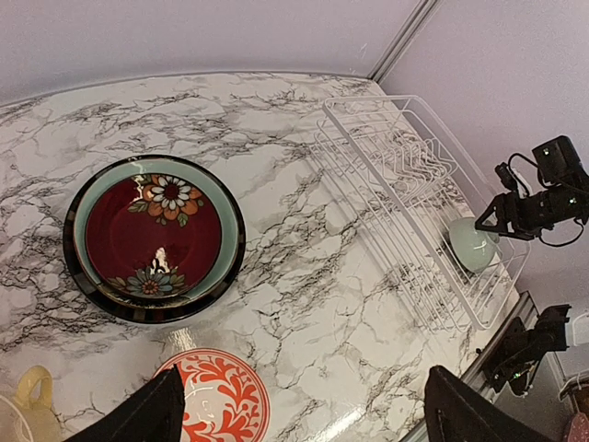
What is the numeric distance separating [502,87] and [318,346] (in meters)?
0.678

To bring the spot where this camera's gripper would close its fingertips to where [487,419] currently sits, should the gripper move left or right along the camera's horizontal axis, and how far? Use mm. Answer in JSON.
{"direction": "right", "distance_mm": 45}

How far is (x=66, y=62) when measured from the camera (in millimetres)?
371

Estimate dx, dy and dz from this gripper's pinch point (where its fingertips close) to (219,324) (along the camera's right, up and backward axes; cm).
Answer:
(-9.4, -5.8, -24.4)

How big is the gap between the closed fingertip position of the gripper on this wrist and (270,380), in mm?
265

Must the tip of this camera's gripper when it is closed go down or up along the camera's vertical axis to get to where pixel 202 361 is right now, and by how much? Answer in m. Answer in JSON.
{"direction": "down", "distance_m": 0.077}

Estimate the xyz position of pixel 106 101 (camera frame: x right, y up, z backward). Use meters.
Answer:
(-0.323, 0.208, -0.419)

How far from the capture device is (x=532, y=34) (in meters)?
0.458

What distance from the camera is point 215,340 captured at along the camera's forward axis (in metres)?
0.326

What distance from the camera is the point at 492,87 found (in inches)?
23.01

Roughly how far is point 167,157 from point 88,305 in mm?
210

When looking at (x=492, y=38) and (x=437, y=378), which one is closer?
(x=437, y=378)

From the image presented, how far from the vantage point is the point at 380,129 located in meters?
0.678

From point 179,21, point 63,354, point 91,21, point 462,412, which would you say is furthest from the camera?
point 179,21

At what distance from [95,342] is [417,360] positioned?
0.427m

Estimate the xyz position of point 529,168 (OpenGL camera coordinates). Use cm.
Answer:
(51.9, 13.4, -56.5)

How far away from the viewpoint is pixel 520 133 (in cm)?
56.3

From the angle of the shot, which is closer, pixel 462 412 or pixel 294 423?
pixel 462 412

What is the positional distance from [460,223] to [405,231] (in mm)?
122

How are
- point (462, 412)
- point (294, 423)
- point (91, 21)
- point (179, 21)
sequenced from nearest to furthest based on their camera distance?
point (462, 412) → point (294, 423) → point (91, 21) → point (179, 21)

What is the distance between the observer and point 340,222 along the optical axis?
0.484 metres

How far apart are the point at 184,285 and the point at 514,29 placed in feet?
2.654

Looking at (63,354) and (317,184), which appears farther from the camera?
(317,184)

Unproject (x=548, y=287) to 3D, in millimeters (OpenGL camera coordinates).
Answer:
(602, -147, -577)

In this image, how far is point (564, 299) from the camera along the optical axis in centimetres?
54.5

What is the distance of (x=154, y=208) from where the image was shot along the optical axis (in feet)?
1.125

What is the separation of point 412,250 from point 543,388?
1.582 ft
